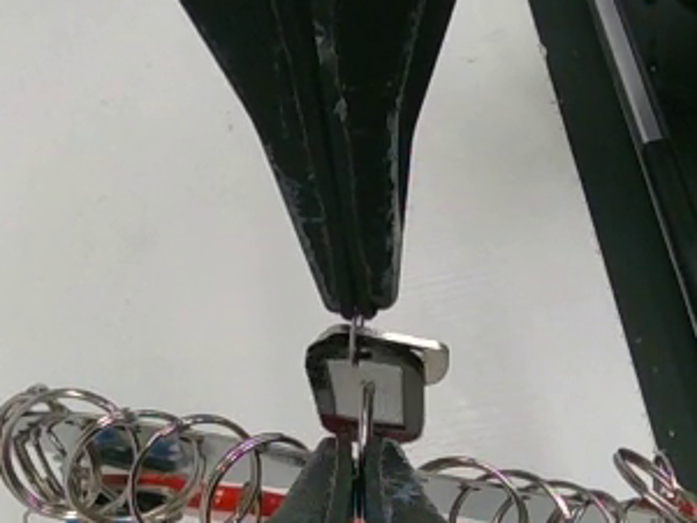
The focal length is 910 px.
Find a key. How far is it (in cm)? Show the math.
Position in the image: (355, 357)
Endpoints: (308, 375), (424, 388)
Apparent span = √((424 - 308)² + (388 - 375)²) = 117 px
Physical span ≈ 2.0 cm
Distance = focal length · physical span / apparent span = 910 · 2.0 / 117 = 15.6 cm
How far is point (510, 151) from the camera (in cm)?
48.6
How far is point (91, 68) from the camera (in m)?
0.558
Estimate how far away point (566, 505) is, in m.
0.179
